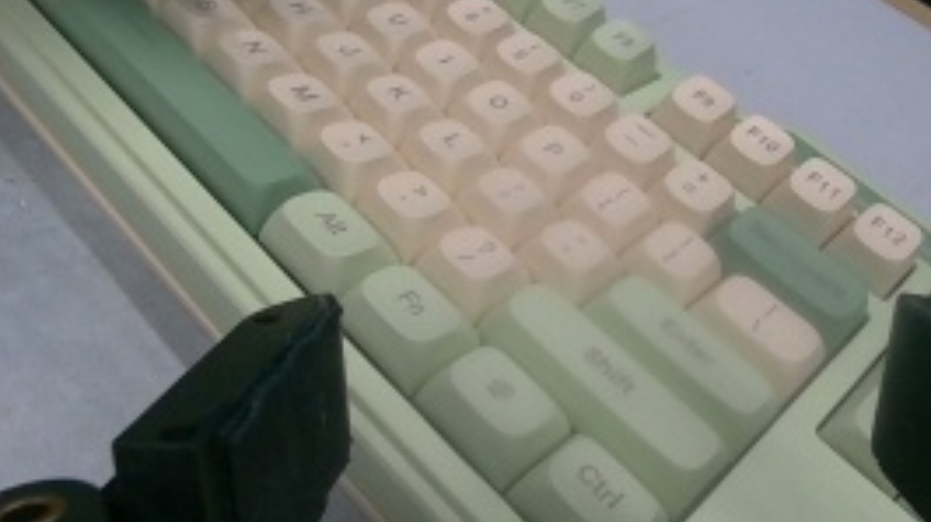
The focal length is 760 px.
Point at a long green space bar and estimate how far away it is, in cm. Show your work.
Pixel: (141, 85)
Edges: (109, 86), (166, 29)
Size in the image = √((166 − 109)² + (86 − 29)²) = 81 px
Real size ≈ 1.8 cm
Depth = focal length × real size ÷ size in the image = 760 × 1.8 ÷ 81 = 16.9 cm
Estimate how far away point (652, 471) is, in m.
0.132
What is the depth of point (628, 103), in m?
0.203
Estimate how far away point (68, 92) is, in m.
0.162
